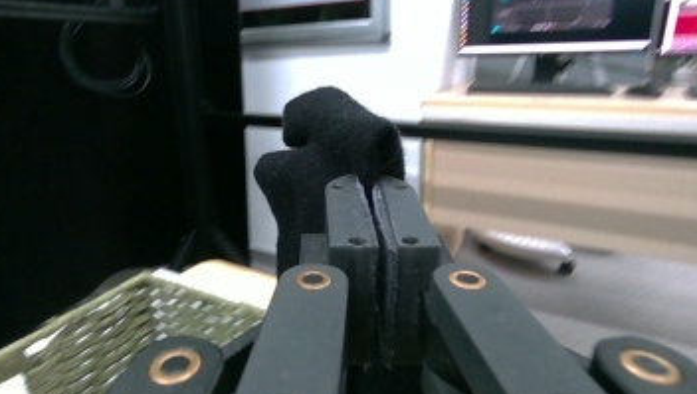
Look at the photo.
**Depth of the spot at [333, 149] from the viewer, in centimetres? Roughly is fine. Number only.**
13

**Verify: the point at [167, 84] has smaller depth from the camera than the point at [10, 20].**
no

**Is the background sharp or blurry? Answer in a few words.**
Somewhat blurry

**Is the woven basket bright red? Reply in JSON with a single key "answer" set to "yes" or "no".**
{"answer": "no"}

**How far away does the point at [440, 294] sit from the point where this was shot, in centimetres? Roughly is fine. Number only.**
7

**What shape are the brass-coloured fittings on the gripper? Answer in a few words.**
Round, like rings

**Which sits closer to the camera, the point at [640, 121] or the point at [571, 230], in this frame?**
point at [640, 121]

